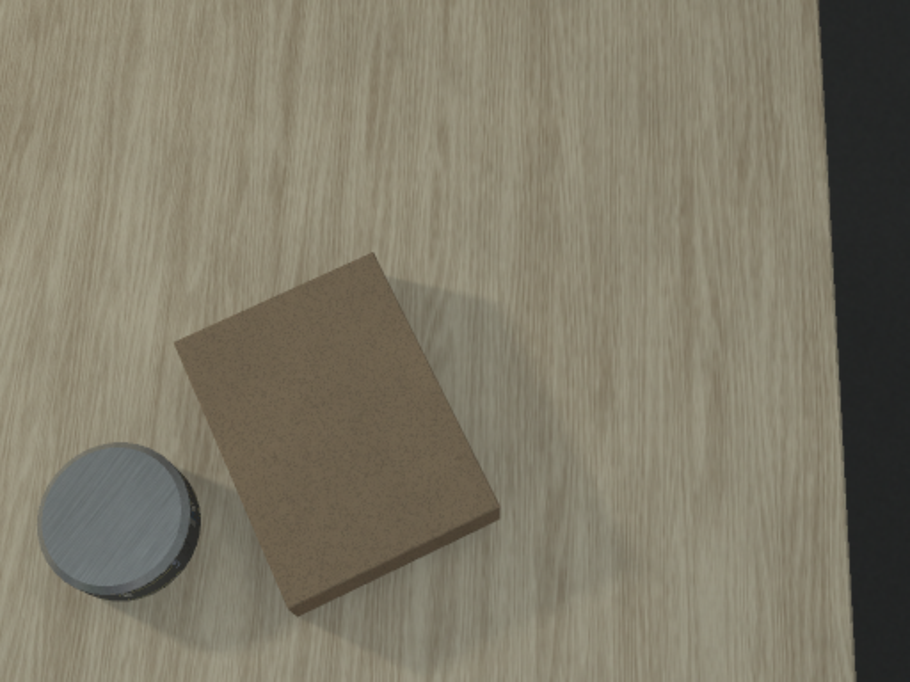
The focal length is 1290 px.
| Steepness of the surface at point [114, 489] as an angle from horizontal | 0° |
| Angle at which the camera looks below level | 71° |
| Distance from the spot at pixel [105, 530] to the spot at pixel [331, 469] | 12.7 cm |
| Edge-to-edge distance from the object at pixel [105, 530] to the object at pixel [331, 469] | 2.5 cm |
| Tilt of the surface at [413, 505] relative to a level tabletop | 0° |
